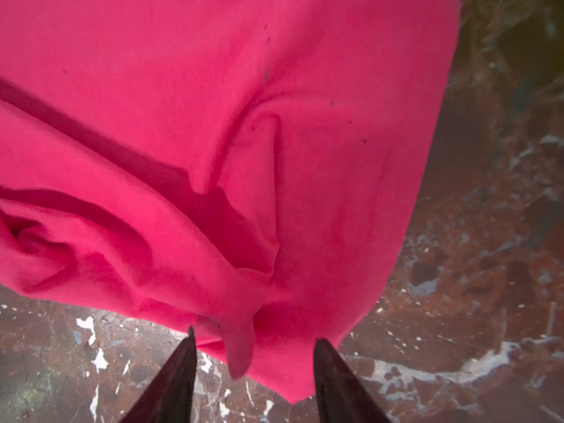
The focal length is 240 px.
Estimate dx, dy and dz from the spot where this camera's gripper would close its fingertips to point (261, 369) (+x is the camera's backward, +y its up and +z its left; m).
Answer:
(-0.035, -0.030, -0.001)

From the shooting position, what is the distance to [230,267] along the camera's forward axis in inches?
4.51

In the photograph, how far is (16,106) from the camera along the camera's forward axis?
0.362 ft

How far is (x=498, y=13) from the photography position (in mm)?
141

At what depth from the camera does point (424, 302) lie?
0.15 m

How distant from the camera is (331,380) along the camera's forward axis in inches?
2.95

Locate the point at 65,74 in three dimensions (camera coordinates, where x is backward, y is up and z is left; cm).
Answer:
(-11.2, 6.8, 11.4)

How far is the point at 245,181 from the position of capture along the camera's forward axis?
12.3cm

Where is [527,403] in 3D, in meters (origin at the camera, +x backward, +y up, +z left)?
(-0.169, -0.113, -0.153)

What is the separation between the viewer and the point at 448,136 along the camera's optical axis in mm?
145

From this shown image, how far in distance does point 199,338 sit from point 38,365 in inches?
4.33

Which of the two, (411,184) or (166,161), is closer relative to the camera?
(166,161)

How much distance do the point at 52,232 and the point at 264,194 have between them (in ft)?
0.38

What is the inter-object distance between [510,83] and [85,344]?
28.3 centimetres

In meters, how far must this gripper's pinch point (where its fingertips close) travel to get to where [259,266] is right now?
0.04

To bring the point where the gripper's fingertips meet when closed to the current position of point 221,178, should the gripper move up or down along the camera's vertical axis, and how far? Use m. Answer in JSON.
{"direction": "up", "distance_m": 0.068}

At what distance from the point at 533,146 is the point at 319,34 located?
133 millimetres

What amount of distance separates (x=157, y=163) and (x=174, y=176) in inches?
0.45

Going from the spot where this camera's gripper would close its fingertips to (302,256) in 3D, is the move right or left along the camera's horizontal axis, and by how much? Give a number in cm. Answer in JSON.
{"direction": "right", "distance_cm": 2.4}

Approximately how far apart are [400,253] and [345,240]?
0.04m

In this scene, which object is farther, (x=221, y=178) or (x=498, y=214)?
(x=498, y=214)

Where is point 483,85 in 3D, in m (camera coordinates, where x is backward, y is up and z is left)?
(-0.144, 0.064, -0.108)

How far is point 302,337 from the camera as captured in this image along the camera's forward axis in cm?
13.4

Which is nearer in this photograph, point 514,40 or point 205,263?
point 205,263

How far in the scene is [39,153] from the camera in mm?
105
